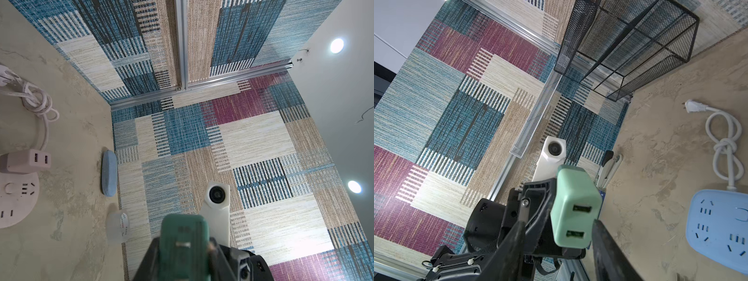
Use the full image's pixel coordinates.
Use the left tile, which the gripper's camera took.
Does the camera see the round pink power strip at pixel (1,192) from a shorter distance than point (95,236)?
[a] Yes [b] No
[a] Yes
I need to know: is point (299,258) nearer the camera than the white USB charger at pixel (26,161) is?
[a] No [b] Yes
[a] No
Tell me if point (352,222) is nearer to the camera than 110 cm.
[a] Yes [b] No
[a] Yes
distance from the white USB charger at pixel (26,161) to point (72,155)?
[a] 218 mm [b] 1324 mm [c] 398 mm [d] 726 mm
[a] 218 mm
